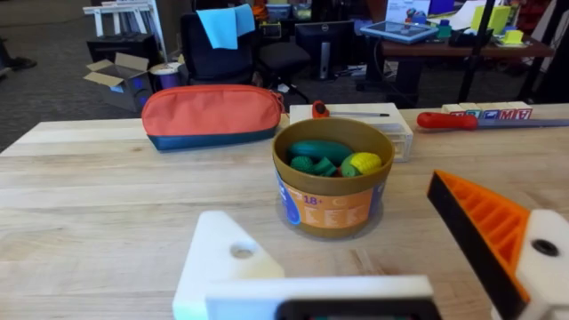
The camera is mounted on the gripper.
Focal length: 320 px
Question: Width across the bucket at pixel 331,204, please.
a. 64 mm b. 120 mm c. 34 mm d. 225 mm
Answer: b

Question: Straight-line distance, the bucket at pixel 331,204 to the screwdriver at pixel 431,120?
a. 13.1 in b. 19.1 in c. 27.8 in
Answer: a

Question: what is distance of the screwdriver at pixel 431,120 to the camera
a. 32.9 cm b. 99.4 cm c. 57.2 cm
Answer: c

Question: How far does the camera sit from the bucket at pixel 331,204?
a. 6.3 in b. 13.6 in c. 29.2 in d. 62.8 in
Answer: b

